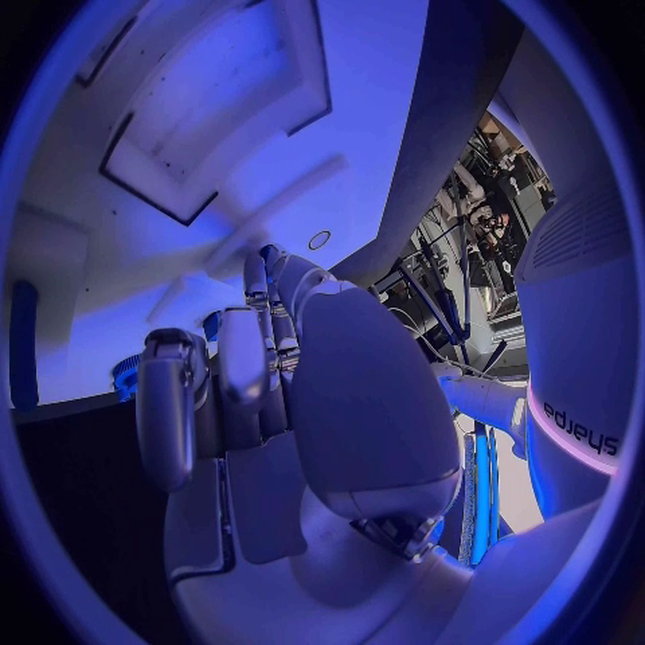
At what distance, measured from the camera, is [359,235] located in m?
0.212

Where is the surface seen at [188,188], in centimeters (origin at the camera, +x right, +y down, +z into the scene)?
(-4.4, -3.7, 4.7)

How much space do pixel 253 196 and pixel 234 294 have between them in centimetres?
9.0

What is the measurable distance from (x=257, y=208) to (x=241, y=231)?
0.052 ft

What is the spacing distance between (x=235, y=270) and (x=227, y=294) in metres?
0.031

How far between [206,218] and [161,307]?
0.074 meters

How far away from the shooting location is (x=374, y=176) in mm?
126

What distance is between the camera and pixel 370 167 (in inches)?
4.50

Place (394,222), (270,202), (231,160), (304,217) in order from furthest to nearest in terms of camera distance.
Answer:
(394,222)
(304,217)
(270,202)
(231,160)

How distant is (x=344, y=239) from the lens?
0.643 ft

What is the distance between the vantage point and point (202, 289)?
125mm

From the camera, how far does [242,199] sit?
0.085 m

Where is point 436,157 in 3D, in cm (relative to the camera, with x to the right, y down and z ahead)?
(12.6, -13.9, 13.9)

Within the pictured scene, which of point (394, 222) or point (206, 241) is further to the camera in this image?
point (394, 222)

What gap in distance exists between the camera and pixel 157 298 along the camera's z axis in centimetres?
10.0

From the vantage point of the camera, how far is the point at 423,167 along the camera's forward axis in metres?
0.147

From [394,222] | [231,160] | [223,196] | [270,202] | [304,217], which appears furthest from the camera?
[394,222]

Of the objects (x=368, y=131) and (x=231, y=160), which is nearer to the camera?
(x=231, y=160)

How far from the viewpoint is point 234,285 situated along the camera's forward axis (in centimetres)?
14.7

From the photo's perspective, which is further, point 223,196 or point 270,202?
point 270,202

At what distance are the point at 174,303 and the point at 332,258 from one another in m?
0.176

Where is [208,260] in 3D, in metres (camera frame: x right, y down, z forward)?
(-0.072, -0.033, 0.106)

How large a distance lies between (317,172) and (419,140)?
0.099m
